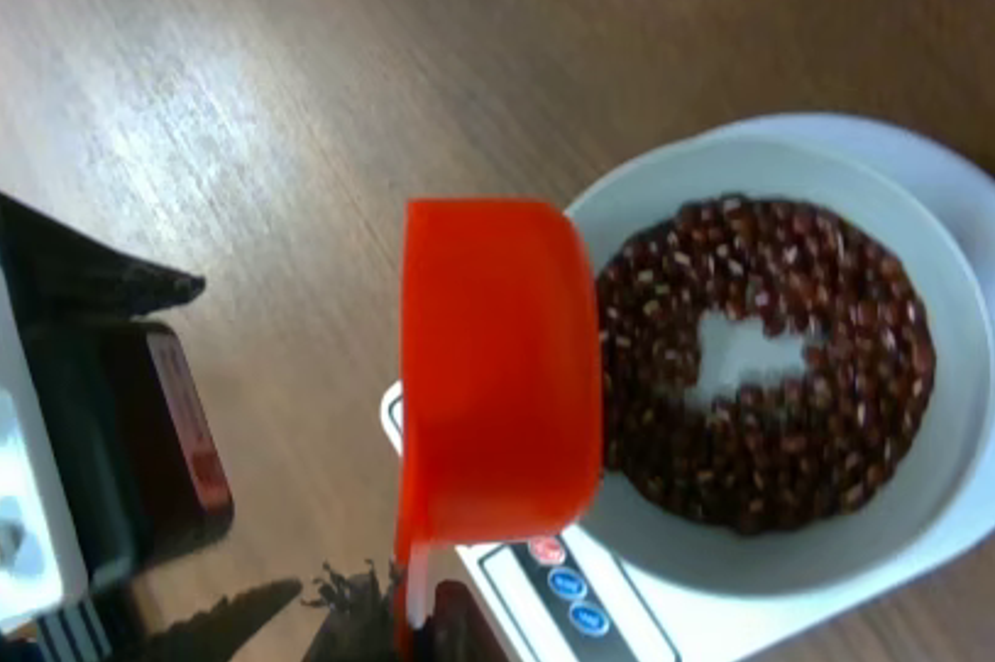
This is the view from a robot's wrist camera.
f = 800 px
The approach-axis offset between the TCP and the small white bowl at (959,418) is 0.095 m.
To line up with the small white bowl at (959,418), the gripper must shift right.
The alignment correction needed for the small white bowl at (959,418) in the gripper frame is 0.131 m to the right and 0.029 m down.
